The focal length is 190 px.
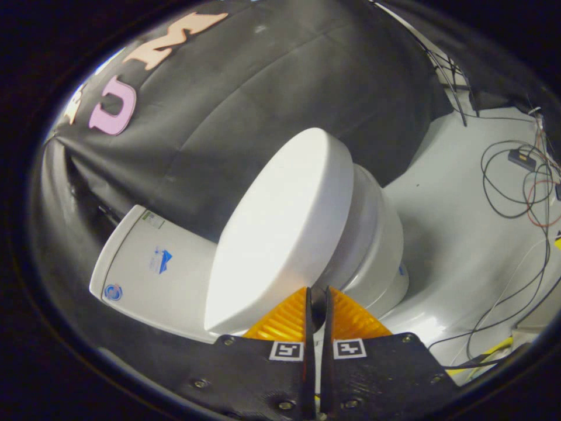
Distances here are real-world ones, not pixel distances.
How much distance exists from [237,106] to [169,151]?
14.38 inches

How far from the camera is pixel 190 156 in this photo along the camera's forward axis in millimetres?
704

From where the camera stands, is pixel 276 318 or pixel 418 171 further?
pixel 418 171

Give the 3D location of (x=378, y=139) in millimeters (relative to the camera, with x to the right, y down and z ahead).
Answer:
(351, -311, 599)

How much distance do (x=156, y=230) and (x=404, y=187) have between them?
0.877m

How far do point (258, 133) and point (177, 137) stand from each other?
34.2 centimetres

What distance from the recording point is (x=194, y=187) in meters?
0.815

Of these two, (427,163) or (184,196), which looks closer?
(427,163)

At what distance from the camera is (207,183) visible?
2.611 feet

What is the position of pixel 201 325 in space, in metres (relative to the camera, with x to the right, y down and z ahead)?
(-0.221, 0.324, 0.375)

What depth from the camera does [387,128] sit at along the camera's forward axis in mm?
566

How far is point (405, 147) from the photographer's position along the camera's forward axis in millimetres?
616

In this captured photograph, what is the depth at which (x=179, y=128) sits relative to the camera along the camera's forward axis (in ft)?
2.011

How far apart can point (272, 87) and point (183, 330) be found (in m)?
0.822

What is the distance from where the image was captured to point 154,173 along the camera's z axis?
30.01 inches

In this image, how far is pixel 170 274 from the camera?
1.422 ft
